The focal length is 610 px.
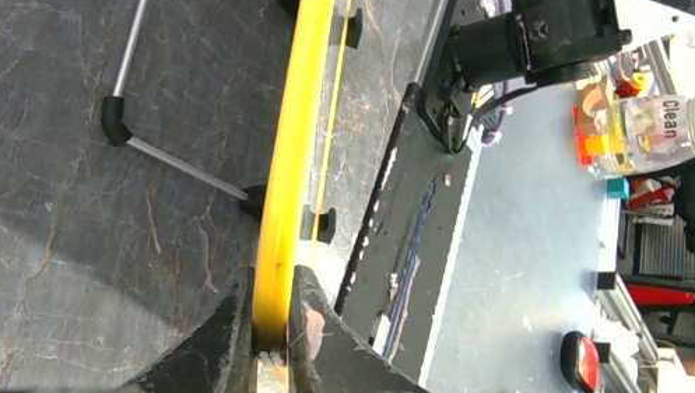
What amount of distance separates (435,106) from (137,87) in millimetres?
316

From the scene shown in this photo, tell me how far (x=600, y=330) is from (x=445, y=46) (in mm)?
520

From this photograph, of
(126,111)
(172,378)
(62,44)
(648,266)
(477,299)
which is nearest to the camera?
(172,378)

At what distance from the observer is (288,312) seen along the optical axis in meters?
0.113

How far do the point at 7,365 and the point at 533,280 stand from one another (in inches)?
23.72

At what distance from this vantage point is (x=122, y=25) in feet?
1.034

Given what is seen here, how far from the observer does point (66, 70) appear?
0.938ft

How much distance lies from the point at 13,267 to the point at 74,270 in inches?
1.18

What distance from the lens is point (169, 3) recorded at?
0.343m

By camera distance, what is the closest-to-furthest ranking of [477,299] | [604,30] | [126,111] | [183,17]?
1. [126,111]
2. [183,17]
3. [604,30]
4. [477,299]

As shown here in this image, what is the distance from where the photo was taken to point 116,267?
0.975 feet

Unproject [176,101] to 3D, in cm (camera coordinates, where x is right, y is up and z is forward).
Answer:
(-9.8, 5.4, 33.9)

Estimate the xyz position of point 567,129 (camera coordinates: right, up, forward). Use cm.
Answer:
(30.5, 9.4, 89.0)

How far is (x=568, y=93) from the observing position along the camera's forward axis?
0.908 meters

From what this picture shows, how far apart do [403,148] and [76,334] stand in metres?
0.329

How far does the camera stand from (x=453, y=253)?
0.581 m

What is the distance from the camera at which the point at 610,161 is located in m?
0.951

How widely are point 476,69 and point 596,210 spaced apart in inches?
18.08

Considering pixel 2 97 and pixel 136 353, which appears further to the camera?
pixel 136 353

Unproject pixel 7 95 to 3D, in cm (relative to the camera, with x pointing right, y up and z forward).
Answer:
(-15.5, 4.6, 26.1)

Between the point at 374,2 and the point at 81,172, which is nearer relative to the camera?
the point at 81,172

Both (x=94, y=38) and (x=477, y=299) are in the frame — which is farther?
(x=477, y=299)

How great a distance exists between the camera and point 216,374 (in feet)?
0.274
